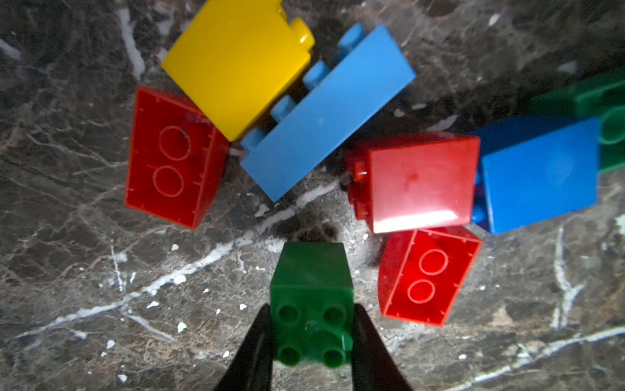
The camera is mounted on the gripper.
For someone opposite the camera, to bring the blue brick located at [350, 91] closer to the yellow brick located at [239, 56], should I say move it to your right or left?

Right.

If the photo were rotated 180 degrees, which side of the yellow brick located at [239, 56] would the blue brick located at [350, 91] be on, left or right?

Left.

